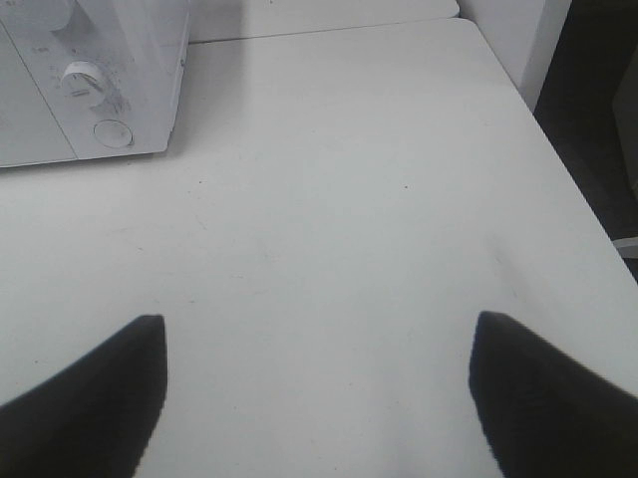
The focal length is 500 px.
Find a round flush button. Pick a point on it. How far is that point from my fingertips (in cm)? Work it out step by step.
Where the fingertips would meet: at (319, 348), depth ≈ 12.0 cm
Round flush button: at (112, 133), depth ≈ 49.6 cm
Ahead = object depth - fingertip depth = 49.6 - 12.0 = 37.6 cm
Right of the fingertips ≈ -20.5 cm
Down from the fingertips ≈ -11.6 cm
Straight-line distance = sqrt(ahead^2 + right^2 + down^2) = sqrt(37.6^2 + (-20.5)^2 + (-11.6)^2) = 44.4 cm
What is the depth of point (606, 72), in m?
1.88
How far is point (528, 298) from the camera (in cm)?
39.5
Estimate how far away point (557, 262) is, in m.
0.42
